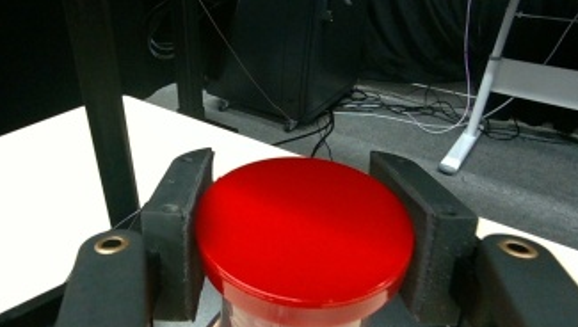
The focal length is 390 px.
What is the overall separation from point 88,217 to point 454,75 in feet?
6.45

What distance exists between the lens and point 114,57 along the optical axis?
222 mm

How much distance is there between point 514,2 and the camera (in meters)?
1.48

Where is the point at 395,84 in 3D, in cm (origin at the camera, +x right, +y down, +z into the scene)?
(57.5, -43.3, 215.4)

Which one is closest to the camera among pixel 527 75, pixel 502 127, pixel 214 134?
pixel 214 134

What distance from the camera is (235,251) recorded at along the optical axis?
2.76 inches

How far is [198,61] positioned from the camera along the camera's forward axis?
1613mm

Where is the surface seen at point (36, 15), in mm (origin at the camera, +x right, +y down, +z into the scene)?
(-743, -437, 1059)

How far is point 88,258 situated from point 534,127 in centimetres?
227.5

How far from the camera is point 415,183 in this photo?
8.7cm

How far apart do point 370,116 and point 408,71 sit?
33.2cm

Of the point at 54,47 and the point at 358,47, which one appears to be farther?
the point at 358,47

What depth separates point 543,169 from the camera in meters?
1.67

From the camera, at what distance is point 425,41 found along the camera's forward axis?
193.8cm

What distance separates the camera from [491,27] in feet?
5.73

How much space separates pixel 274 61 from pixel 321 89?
0.26 m

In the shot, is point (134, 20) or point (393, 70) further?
point (393, 70)
